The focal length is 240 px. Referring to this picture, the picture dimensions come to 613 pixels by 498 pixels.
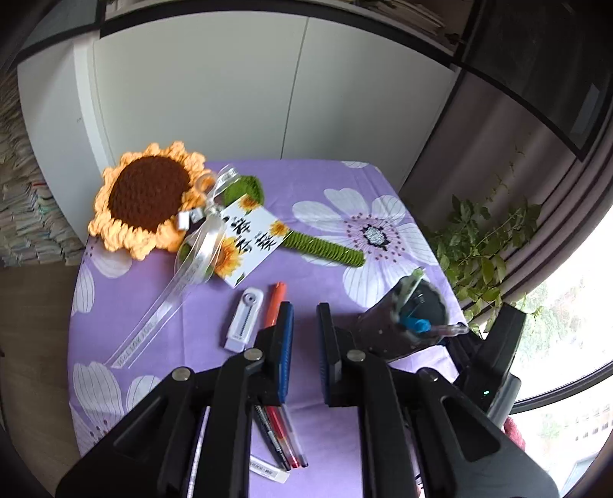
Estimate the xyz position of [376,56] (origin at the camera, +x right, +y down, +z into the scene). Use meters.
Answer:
(0.185, -0.516, 0.450)

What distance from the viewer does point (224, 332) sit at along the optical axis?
238 mm

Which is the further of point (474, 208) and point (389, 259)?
point (474, 208)

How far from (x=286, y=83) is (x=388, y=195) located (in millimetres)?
375

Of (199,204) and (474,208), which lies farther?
(474,208)

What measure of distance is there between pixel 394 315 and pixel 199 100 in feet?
1.962

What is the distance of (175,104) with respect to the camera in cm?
42.8

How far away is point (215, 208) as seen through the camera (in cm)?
28.6

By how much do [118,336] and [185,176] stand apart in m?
0.234

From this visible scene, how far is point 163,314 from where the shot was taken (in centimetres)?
23.1

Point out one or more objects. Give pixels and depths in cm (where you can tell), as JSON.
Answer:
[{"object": "orange marker", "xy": [275, 302]}, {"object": "purple floral tablecloth", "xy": [330, 179], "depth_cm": 44.0}]

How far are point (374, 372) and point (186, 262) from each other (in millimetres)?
224

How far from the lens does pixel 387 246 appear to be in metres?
0.367

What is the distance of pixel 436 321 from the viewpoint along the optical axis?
7.80 inches

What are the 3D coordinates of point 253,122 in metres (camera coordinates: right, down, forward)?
(-0.144, -0.340, 0.547)

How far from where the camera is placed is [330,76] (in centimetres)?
48.7

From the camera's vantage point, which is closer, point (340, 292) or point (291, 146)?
point (340, 292)

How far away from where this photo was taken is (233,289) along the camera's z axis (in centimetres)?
27.2
